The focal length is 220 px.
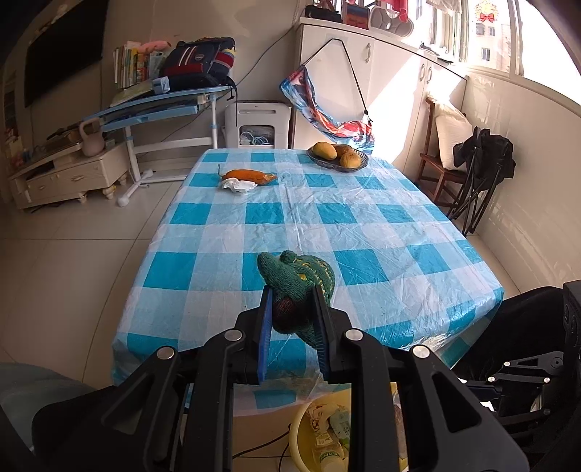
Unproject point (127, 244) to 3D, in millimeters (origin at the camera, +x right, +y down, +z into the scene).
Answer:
(-744, 42, 834)

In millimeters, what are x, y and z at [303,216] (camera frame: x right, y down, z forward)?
(21, -27, 325)

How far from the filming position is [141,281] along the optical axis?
0.204 metres

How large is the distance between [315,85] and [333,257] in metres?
1.101

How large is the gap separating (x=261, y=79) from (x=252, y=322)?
4.762 feet

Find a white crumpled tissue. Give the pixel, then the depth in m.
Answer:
(238,185), 0.355 m

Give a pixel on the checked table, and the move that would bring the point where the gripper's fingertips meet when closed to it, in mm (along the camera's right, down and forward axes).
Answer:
[327, 218], offset (56, -60, 197)

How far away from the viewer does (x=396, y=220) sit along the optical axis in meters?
0.337

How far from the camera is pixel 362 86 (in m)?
1.002

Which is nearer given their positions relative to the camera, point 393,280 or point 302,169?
point 393,280

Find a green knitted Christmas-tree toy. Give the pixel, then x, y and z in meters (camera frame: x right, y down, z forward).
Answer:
(298, 280), at (0.005, 0.024, 0.120)

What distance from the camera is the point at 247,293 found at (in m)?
0.213

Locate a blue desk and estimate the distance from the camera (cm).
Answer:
[160,105], 81.5 cm

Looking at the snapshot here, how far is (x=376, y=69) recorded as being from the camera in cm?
93.1

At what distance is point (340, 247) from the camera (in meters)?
0.280

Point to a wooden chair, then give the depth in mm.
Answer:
(445, 172), 1046 mm

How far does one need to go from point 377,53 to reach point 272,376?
1.427 metres

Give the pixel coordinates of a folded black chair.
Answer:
(479, 174)

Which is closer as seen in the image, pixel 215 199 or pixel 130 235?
pixel 215 199

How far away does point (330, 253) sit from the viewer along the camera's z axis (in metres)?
0.269

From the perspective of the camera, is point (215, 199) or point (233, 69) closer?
point (215, 199)

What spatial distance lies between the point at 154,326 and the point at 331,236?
0.236 m

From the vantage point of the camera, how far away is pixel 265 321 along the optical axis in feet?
0.288
